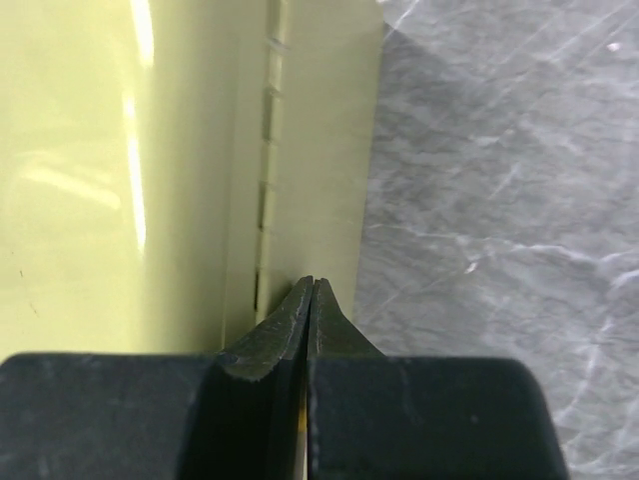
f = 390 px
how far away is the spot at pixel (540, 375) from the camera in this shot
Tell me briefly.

Relative to the camera, the spot at pixel (540, 375) sits at a depth of 10.5 in.

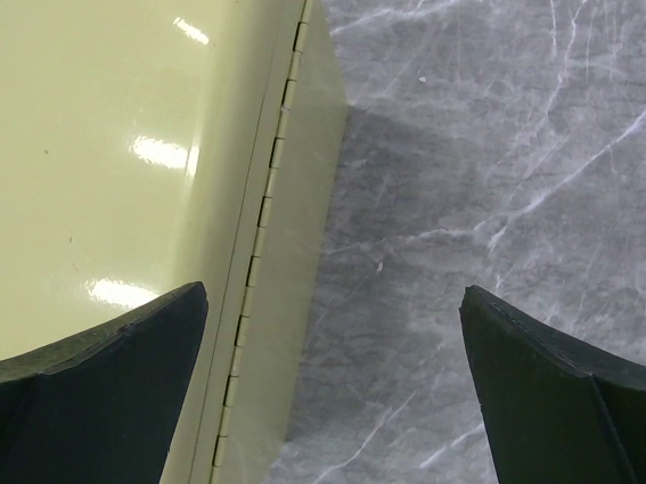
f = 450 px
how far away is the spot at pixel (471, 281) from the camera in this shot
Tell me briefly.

Relative to the camera, the spot at pixel (471, 281) sits at a depth of 13.4 in.

